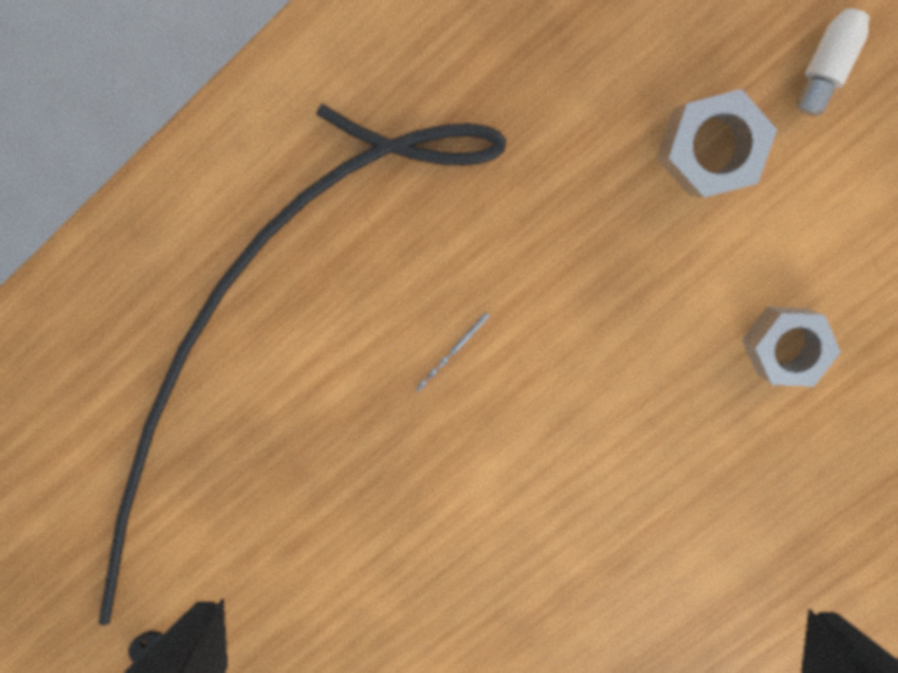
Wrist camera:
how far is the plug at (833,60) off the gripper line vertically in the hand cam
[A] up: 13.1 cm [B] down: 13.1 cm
[A]
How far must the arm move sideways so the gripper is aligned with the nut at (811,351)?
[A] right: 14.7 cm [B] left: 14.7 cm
[A]
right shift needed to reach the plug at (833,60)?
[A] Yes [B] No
[A]
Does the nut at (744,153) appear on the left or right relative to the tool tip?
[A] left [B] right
[B]
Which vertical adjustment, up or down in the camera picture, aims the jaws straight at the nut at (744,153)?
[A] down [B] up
[B]
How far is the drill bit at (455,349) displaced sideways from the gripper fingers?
left: 1.3 cm
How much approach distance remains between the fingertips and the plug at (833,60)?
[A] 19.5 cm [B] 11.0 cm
[A]
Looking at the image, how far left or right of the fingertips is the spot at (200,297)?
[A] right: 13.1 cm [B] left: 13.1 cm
[B]
